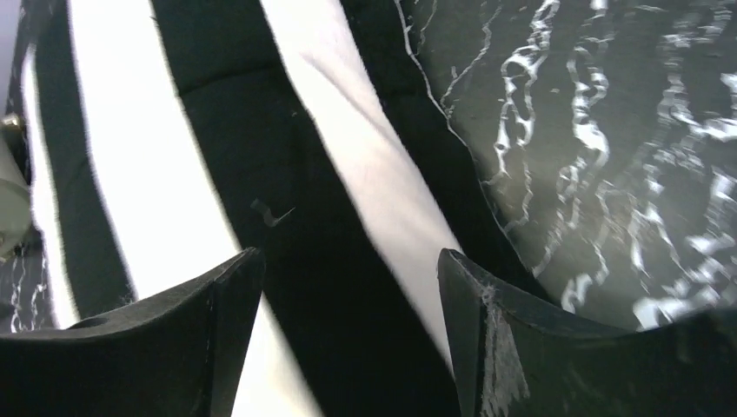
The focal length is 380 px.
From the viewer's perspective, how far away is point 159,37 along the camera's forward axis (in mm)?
214

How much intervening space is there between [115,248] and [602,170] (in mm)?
324

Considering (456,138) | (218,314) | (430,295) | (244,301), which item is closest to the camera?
(218,314)

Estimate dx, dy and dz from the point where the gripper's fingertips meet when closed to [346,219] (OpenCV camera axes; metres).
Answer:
(-0.003, -0.014, 0.037)

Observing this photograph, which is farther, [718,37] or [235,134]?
[718,37]

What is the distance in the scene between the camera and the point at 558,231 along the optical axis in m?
0.289

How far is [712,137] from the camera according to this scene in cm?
25.1

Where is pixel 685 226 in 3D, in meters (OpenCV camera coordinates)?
(0.219, 0.010, 0.257)

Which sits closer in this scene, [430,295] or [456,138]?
[430,295]

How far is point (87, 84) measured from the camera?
8.95 inches

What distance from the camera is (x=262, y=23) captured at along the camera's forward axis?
210 millimetres

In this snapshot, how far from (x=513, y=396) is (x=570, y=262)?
244 millimetres

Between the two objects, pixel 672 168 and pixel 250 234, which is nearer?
pixel 250 234

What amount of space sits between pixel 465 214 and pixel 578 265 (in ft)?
0.407

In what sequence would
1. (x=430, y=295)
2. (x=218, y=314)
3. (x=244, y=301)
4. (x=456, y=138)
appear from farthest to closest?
(x=456, y=138) > (x=430, y=295) > (x=244, y=301) > (x=218, y=314)

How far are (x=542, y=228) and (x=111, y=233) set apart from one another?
0.955 ft

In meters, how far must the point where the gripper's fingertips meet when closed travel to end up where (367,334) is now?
0.043

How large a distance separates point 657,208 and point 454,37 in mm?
203

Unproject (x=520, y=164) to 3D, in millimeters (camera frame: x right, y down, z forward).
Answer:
(120, -38, 299)

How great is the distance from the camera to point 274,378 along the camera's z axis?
16.8cm

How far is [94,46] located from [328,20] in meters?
0.146

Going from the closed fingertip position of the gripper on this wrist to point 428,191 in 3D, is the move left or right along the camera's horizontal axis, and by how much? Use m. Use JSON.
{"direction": "right", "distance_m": 0.041}

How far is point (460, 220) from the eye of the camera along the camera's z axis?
0.219 metres

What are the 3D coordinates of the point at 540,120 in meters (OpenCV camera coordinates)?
(0.133, -0.072, 0.292)

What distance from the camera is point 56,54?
0.248 m

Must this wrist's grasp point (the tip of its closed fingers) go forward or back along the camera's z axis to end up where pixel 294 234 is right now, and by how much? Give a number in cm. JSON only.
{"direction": "forward", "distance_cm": 3.2}

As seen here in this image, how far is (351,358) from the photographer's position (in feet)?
0.548
